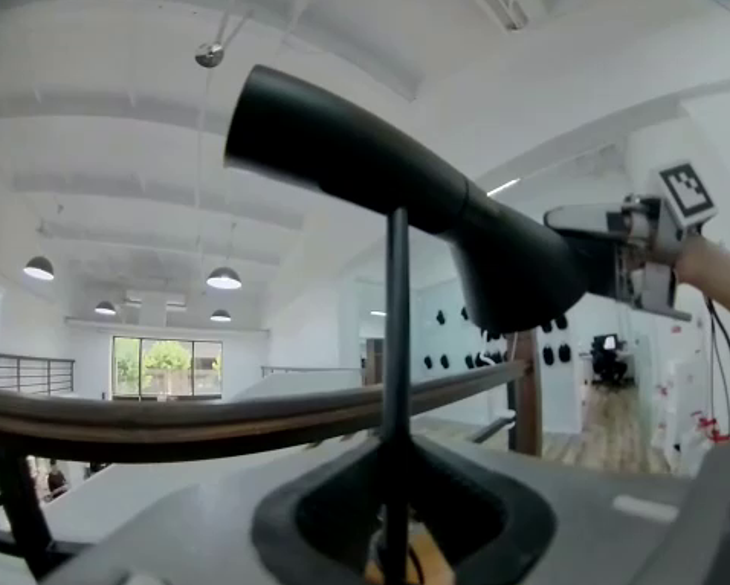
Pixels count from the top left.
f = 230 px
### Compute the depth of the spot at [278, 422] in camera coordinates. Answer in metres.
0.33 m

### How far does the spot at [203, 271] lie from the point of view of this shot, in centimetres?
583 cm

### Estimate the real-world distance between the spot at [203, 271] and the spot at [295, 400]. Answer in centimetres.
702 cm

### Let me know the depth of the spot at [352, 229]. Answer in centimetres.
305 cm

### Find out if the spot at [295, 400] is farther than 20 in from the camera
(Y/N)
N

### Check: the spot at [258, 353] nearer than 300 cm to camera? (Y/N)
N

